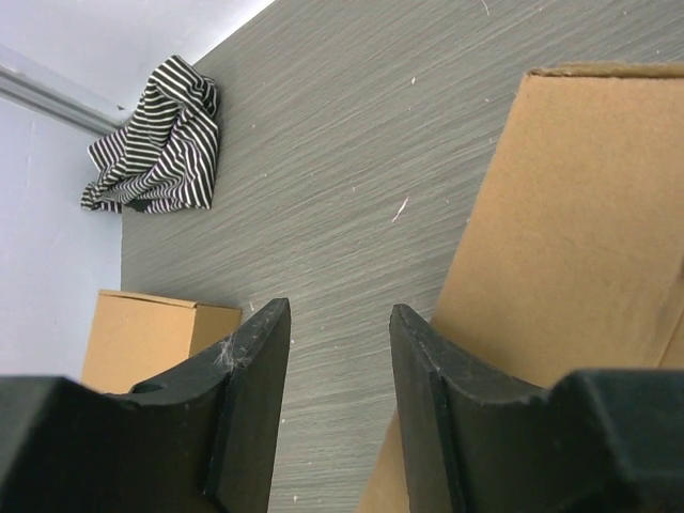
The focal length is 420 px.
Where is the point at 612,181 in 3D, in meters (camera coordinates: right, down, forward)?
(0.076, -0.022, 0.117)

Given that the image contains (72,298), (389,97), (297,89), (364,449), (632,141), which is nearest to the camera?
(632,141)

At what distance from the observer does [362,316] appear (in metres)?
0.36

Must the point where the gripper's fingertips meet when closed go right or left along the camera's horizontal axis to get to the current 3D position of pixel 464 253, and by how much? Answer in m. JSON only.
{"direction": "right", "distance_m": 0.044}

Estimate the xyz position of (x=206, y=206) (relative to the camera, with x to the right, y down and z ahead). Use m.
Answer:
(-0.164, -0.062, 0.504)

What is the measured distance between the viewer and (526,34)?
1.088ft

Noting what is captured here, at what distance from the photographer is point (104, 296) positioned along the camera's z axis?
1.589 ft

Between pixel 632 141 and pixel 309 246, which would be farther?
pixel 309 246

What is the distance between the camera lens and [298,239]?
420 mm

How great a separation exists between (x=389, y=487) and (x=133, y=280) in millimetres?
525

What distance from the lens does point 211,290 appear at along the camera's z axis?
47.7cm

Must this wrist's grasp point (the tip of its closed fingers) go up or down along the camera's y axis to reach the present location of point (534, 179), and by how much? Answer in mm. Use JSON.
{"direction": "up", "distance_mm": 42}

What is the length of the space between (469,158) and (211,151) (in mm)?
312

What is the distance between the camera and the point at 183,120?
49.0 centimetres

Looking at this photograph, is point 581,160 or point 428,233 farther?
point 428,233

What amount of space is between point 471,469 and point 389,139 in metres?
0.35

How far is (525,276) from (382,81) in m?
0.33

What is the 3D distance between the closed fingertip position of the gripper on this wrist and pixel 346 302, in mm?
227

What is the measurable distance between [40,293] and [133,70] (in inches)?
13.52

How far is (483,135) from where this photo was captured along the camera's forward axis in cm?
33.5

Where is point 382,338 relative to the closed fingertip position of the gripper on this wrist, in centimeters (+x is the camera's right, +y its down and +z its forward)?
(3.5, 5.0, 20.0)

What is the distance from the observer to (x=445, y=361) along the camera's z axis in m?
0.09

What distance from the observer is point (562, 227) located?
4.83 inches

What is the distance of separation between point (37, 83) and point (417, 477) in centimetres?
74.4

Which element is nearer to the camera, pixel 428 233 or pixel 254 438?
pixel 254 438

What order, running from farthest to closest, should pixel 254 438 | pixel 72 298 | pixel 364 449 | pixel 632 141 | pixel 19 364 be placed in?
pixel 72 298, pixel 19 364, pixel 364 449, pixel 632 141, pixel 254 438

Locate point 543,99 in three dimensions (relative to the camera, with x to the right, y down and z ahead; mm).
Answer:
(65, -51, 134)
